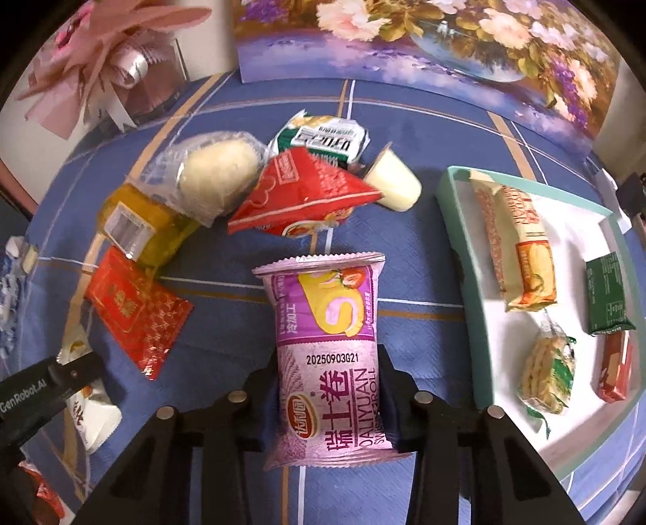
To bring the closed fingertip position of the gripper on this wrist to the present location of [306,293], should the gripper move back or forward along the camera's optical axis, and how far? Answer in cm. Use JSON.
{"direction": "back", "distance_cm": 3.4}

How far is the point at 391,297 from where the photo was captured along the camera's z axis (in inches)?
5.69

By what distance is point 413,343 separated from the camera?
135mm

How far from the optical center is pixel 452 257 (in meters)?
0.153

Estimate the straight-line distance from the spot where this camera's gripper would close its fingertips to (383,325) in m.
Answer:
0.036

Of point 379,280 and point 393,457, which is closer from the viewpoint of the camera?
point 393,457

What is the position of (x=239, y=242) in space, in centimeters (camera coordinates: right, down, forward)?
(-5.9, -2.8, 16.0)

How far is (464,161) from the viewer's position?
0.187 m

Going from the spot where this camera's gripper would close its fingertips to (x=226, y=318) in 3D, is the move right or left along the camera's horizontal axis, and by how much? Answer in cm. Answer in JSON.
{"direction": "left", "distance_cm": 6.2}

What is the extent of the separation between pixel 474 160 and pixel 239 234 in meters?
0.222

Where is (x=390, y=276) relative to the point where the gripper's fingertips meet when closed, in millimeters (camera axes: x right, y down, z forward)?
(38, -41, 20)

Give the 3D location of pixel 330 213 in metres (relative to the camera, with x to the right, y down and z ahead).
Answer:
(0.002, -0.035, 0.119)

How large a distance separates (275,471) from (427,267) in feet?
0.512

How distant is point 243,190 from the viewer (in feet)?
0.451

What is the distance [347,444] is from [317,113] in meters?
0.271

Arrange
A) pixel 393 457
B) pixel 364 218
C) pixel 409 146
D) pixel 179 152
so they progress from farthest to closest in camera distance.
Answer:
pixel 409 146 > pixel 364 218 > pixel 179 152 > pixel 393 457

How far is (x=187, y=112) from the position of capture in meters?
0.237

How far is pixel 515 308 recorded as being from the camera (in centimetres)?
11.7

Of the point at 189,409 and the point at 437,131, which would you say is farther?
the point at 437,131

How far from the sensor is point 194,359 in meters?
0.133

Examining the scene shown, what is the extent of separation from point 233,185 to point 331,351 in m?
0.109

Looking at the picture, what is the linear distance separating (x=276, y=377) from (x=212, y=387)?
0.064 meters

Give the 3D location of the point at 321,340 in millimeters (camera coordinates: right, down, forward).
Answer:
(-2, 21, 90)

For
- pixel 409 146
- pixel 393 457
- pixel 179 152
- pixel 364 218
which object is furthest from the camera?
pixel 409 146

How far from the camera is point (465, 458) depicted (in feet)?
0.344

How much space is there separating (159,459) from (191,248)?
147 millimetres

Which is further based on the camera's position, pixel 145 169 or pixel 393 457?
pixel 145 169
